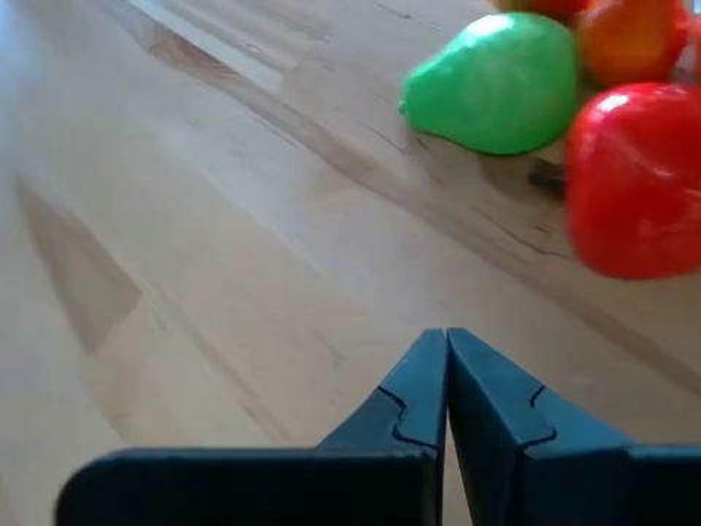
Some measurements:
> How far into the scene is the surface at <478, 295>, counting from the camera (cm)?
13.8
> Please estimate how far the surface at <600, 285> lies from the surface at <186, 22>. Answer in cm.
22.9
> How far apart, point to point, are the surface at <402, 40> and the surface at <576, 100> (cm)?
7.7
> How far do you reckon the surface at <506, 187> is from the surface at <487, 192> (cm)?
0.6
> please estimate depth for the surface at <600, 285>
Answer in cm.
12.5
